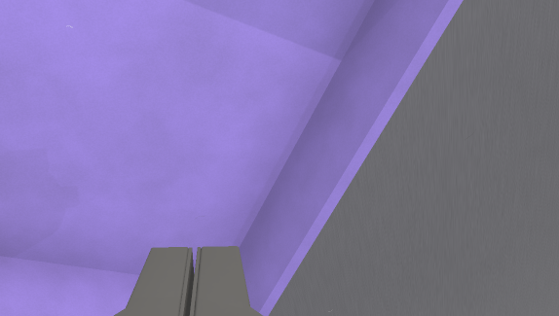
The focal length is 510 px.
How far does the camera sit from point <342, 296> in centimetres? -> about 39.5 cm
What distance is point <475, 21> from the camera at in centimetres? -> about 29.6 cm
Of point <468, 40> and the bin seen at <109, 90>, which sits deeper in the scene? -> point <468, 40>
